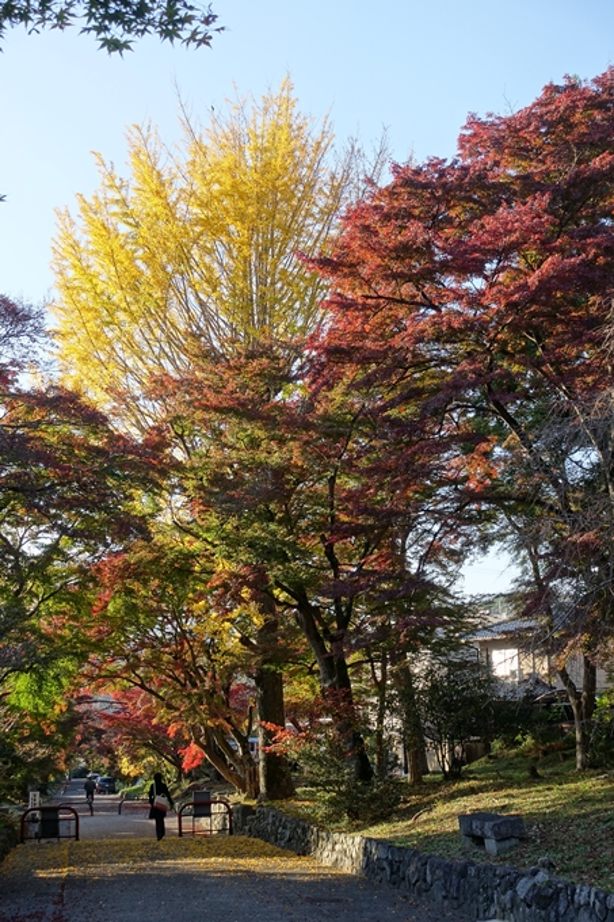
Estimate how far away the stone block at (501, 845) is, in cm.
985.2
